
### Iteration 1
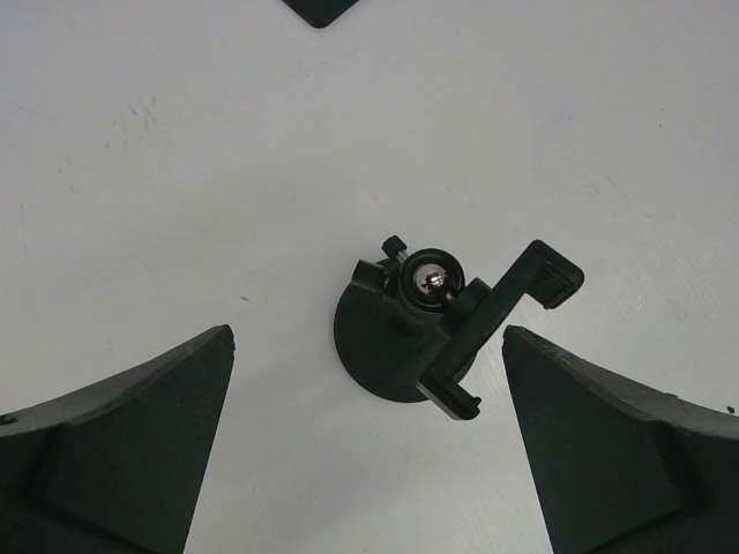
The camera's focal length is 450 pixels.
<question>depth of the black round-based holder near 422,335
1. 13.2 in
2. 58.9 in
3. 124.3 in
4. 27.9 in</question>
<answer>1</answer>
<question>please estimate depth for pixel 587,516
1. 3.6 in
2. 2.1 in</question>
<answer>1</answer>
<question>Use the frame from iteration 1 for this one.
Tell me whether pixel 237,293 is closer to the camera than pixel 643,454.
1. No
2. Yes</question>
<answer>1</answer>

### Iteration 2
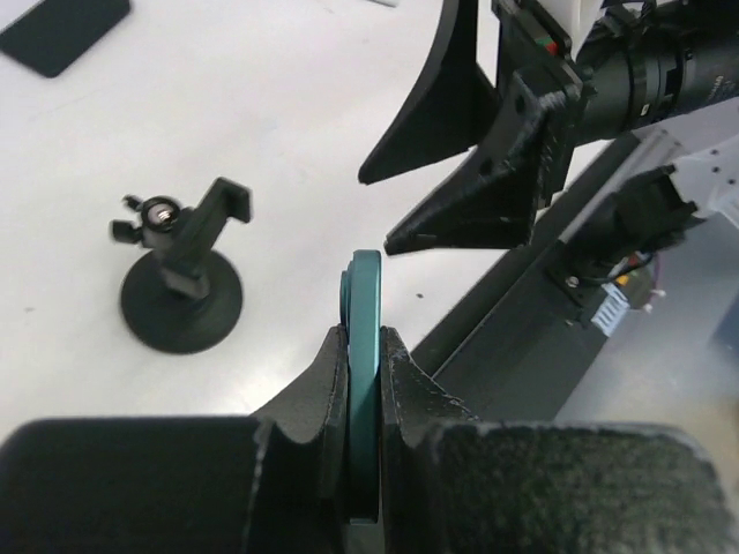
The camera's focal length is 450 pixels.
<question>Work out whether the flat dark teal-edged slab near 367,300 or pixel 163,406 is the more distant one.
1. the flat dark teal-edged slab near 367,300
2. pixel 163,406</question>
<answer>2</answer>
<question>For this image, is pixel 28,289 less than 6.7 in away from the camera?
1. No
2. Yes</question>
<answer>1</answer>
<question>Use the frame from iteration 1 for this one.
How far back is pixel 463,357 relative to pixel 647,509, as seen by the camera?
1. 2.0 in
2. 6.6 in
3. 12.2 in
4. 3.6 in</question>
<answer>4</answer>
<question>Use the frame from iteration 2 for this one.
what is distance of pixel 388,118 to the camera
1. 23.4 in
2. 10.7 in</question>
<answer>1</answer>
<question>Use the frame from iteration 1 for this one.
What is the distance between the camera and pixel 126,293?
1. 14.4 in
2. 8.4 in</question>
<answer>1</answer>
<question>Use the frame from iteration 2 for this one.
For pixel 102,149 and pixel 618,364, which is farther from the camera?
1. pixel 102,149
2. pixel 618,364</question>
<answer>2</answer>
